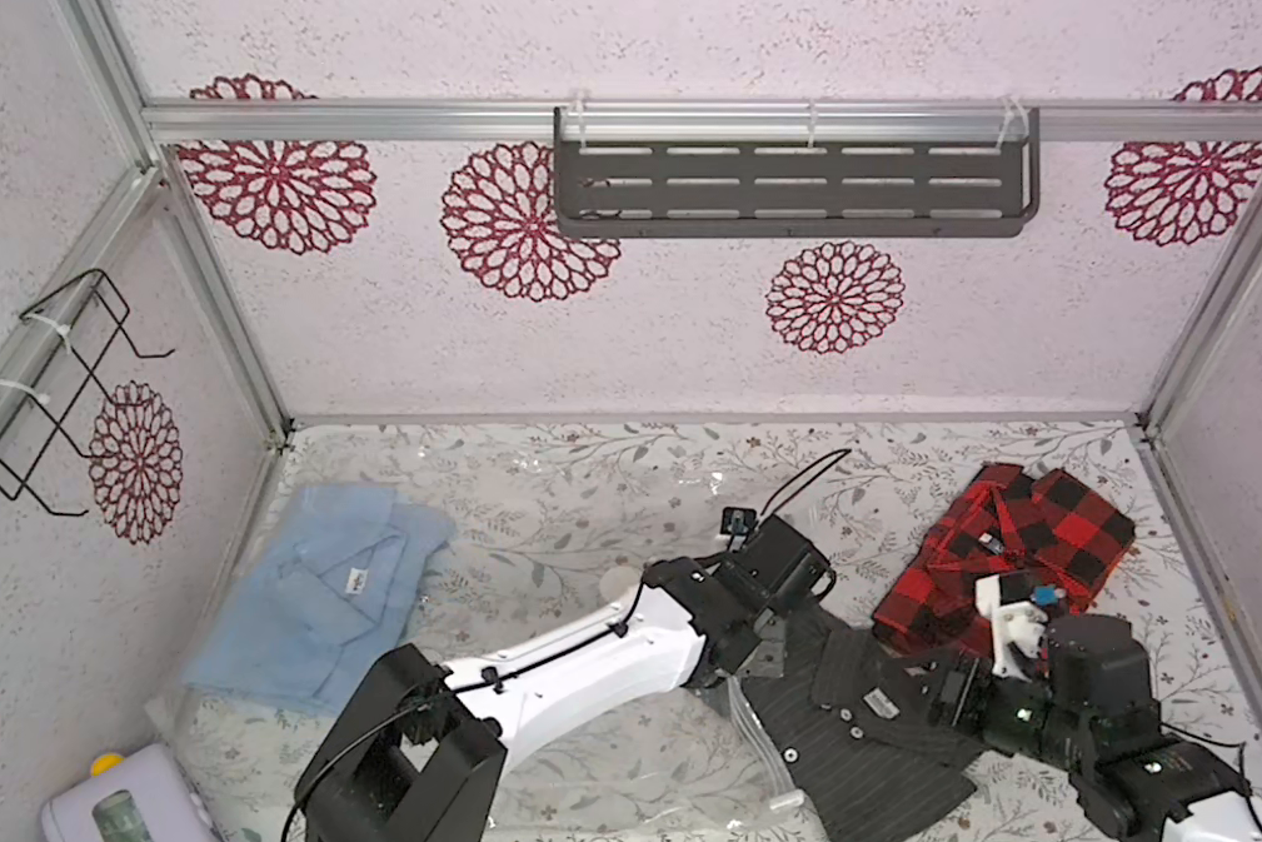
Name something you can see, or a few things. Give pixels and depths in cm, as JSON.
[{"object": "red black plaid shirt", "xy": [1055, 518], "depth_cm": 108.9}]
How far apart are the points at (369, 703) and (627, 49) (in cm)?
69.6
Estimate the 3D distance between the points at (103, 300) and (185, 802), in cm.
45.9
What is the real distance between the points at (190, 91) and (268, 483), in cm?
49.1
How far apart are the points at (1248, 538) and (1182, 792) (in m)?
0.643
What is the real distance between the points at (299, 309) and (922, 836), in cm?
91.9
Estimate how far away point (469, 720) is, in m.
0.498
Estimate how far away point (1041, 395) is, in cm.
126.9
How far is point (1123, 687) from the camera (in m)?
0.633
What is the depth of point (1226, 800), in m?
0.580
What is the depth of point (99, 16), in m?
0.853
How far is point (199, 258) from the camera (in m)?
1.050
